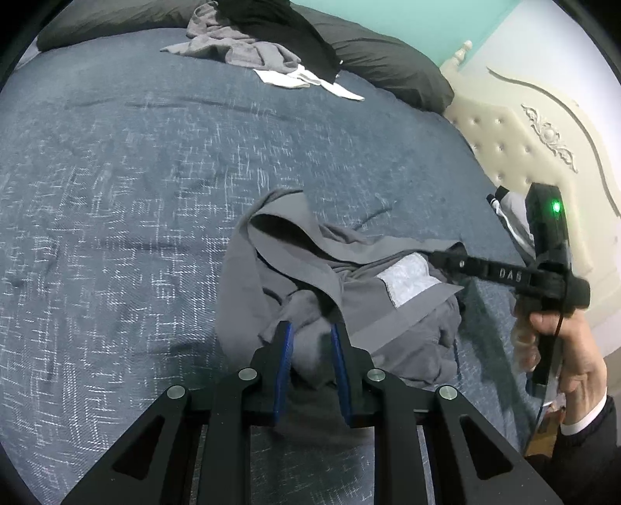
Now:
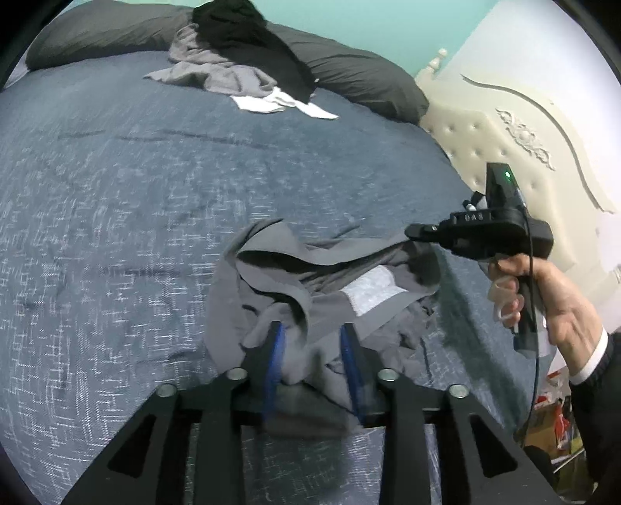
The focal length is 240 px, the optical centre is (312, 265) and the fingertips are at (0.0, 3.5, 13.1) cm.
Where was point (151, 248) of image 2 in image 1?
[157, 219]
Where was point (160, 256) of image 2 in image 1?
[168, 228]
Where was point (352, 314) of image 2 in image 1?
[389, 305]
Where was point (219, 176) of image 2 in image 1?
[240, 144]
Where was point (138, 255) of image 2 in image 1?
[142, 225]
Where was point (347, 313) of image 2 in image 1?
[384, 303]
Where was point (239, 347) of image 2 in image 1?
[259, 339]
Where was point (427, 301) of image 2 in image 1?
[460, 295]
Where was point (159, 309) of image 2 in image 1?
[163, 291]
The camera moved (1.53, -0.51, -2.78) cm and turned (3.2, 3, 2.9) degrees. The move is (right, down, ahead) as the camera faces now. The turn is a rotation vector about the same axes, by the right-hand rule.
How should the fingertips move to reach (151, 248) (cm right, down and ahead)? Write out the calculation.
Match in image 1: (157, 219)
Lens distortion: too large to triangulate
Estimated depth: about 16.0 cm
Right of the camera: about -12.9 cm
Down from the camera: about -1.3 cm
From the fingertips = (right, down, depth) - fingertips = (-12.9, -1.3, 16.0) - (0.0, 3.5, 13.1) = (-12.9, -4.8, 2.9) cm
Would closing now pinch that exact spot? no
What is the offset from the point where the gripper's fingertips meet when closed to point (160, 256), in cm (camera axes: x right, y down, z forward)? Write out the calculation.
Match in image 1: (168, 228)
Lens distortion: too large to triangulate
Estimated depth: about 16.2 cm
Right of the camera: about -11.9 cm
Down from the camera: about -0.6 cm
From the fingertips = (right, down, depth) - fingertips = (-11.9, -0.6, 16.2) - (0.0, 3.5, 13.1) = (-11.9, -4.1, 3.1) cm
Would closing now pinch that exact spot? no
